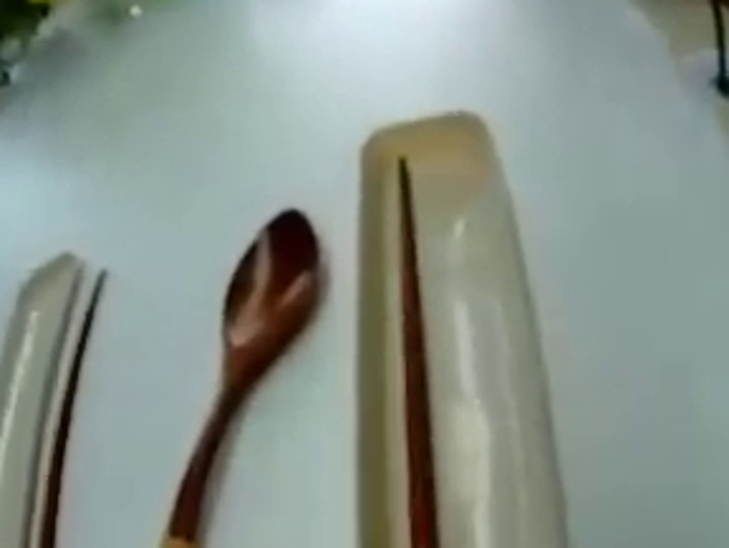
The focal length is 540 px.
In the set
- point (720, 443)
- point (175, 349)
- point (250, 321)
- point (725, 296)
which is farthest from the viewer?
point (175, 349)

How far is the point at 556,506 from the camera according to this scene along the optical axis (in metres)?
0.128

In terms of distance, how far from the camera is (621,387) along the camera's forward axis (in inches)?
5.70

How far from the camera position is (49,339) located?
10.03 inches

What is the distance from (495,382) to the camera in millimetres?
157

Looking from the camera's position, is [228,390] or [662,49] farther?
[662,49]

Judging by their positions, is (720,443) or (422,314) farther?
(422,314)

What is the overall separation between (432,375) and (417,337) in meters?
0.015

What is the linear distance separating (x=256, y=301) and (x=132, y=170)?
20.0cm

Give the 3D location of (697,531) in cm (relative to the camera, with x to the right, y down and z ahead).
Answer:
(9.2, 6.7, 11.1)

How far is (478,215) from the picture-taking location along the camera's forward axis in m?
0.200

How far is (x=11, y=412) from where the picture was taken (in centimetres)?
23.4

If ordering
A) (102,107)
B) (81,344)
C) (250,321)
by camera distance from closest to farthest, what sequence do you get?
(250,321), (81,344), (102,107)

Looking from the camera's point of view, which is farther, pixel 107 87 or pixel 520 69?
pixel 107 87

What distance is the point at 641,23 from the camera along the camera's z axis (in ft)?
0.893

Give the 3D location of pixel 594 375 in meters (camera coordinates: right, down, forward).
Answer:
(0.071, 0.029, 0.150)

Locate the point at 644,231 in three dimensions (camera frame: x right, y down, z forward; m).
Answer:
(0.103, -0.020, 0.177)

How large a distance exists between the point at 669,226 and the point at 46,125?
59.6cm

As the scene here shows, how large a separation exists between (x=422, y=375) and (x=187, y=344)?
0.347 feet

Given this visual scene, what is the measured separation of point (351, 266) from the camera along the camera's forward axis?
0.684 ft

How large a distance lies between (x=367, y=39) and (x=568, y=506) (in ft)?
1.023

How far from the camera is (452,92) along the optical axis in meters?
0.265

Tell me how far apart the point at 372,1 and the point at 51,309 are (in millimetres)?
315
